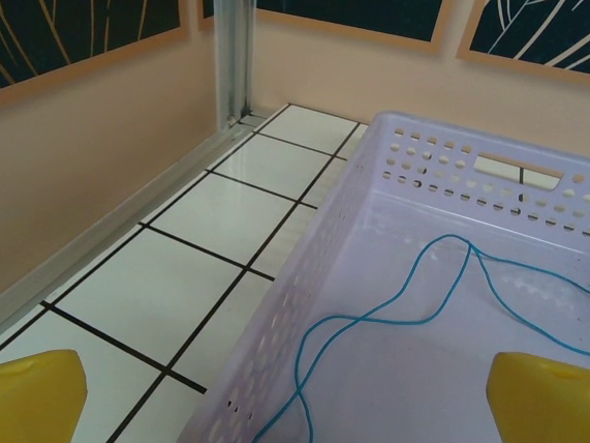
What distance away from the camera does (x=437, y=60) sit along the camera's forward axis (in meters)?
0.462

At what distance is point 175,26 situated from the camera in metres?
0.432

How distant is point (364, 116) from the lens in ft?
1.752

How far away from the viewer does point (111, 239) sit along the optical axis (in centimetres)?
34.2

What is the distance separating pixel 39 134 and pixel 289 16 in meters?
0.323

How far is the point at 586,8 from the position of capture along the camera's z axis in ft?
1.278

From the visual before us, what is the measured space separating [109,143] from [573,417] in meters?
0.407

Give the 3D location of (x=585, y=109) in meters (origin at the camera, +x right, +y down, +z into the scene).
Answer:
(0.303, -0.117, 0.434)

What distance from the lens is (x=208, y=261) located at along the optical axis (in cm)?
32.0

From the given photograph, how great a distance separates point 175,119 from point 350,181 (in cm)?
27.2

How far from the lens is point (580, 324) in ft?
0.996

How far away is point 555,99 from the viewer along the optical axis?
439 mm

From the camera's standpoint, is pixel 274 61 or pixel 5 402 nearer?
pixel 5 402

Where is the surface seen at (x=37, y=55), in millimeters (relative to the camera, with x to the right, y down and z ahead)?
(-195, -126, 300)

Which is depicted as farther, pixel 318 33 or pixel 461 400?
pixel 318 33

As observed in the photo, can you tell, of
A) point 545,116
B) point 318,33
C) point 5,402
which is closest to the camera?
point 5,402

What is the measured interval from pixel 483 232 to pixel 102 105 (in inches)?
14.49

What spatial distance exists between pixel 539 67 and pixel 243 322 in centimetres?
39.7

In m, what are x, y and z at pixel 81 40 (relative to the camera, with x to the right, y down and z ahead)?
(-0.178, -0.150, 0.332)

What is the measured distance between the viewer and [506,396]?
0.293 feet

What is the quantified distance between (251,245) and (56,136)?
0.187m

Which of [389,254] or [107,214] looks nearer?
[389,254]

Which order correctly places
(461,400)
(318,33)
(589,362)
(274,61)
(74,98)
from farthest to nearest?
(274,61) > (318,33) > (74,98) > (589,362) > (461,400)
